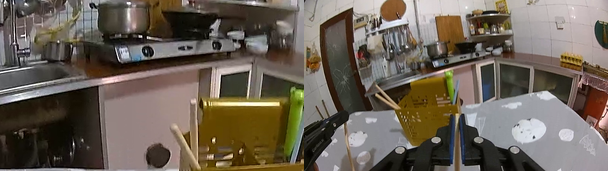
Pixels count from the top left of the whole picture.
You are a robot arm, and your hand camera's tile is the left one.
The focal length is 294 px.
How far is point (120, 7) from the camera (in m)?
1.205
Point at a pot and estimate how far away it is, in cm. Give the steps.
Pixel: (123, 18)
Endpoints: (97, 18), (149, 16)
Apparent span = √((149 - 97)² + (18 - 16)²) = 52 px
Physical span ≈ 23.5 cm
Distance from the camera = focal length × physical span / apparent span = 294 × 23.5 / 52 = 132.9 cm
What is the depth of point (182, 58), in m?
1.343
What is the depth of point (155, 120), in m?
1.331
